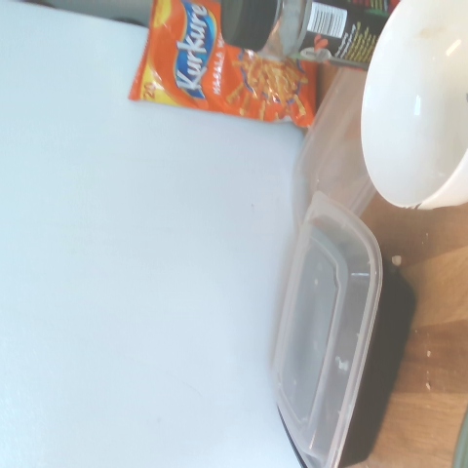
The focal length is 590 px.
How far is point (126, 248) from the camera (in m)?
0.602
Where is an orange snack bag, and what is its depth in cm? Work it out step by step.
Location: (189, 68)
Edges: (146, 46), (316, 73)
Apparent size = √((316 - 146)² + (73 - 46)²) = 172 px
True size ≈ 18.8 cm
Distance = focal length × true size / apparent size = 590 × 18.8 / 172 = 64.5 cm
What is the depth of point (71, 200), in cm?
59.3
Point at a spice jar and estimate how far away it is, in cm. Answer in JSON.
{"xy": [334, 31], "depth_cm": 42.5}
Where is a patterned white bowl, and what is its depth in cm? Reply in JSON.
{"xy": [453, 101], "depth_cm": 41.8}
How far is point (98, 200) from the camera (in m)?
0.604
